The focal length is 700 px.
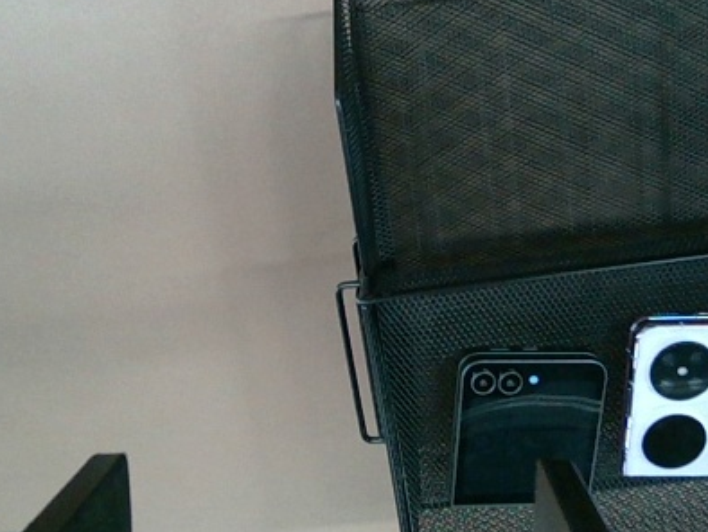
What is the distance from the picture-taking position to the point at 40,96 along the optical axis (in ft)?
1.45

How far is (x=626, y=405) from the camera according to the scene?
1.119ft

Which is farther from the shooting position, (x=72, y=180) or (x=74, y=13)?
(x=72, y=180)

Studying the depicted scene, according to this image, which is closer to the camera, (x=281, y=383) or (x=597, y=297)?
(x=597, y=297)

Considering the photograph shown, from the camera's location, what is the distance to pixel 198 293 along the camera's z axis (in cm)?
48.4

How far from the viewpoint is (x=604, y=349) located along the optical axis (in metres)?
0.33

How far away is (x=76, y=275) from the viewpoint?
1.588 feet

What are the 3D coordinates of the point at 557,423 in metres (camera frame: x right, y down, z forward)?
(0.100, 0.077, 0.340)

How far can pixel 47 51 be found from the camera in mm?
432

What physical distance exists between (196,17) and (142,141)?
87 mm

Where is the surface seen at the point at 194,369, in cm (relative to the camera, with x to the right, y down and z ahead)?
(-11.2, 7.3, 50.5)

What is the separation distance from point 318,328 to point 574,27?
0.26m

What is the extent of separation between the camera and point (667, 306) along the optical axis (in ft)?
1.06

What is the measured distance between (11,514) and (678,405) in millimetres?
492

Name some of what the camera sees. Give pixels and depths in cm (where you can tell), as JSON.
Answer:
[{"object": "black mesh basket", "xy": [561, 96]}, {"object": "squarish black phone", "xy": [525, 428], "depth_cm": 34.2}, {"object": "lilac phone", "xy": [707, 396], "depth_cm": 33.4}]

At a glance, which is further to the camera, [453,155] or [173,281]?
[173,281]

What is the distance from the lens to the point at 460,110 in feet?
1.41

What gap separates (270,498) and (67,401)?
0.17m
